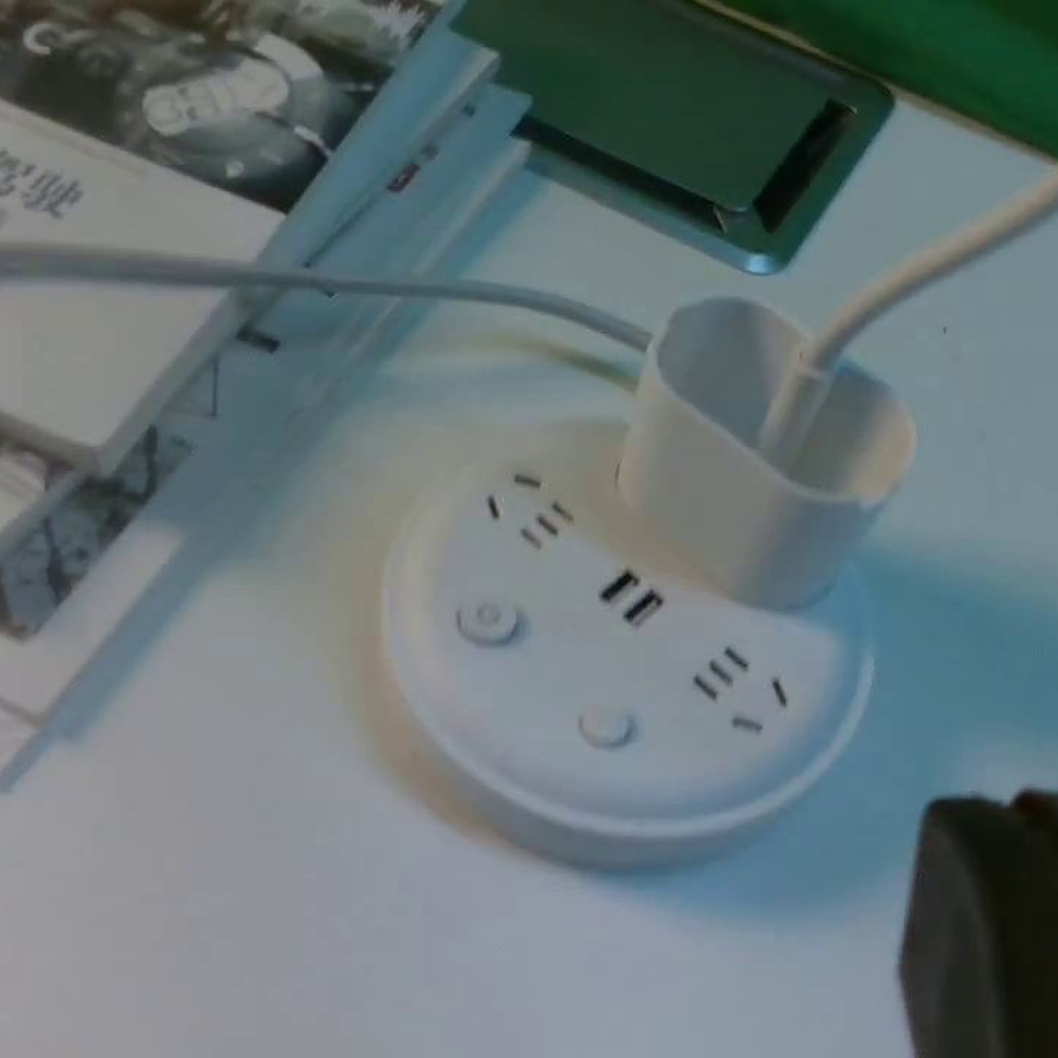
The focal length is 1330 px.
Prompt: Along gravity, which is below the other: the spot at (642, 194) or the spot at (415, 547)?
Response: the spot at (642, 194)

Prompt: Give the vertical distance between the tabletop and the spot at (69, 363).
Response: about 1.7 inches

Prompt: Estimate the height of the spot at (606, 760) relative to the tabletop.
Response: about 1.3 inches

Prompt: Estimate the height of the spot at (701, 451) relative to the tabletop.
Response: about 3.0 inches

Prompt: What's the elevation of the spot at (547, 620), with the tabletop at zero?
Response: about 1.3 inches

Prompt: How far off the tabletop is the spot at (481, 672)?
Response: about 1.3 inches

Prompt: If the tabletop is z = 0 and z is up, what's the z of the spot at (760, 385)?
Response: about 3.0 inches

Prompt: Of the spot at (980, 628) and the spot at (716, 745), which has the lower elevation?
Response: the spot at (980, 628)

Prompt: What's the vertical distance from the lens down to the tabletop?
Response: about 13.2 inches

